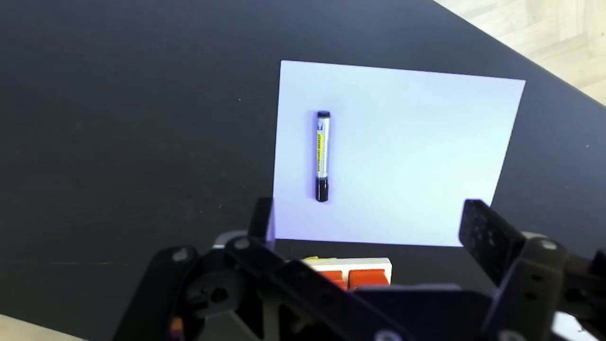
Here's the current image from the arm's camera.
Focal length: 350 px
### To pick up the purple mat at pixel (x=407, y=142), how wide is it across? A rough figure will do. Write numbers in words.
thirty-three centimetres

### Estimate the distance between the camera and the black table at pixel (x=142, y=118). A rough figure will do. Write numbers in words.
forty-six centimetres

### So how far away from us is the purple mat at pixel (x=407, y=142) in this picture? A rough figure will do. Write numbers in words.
forty-nine centimetres

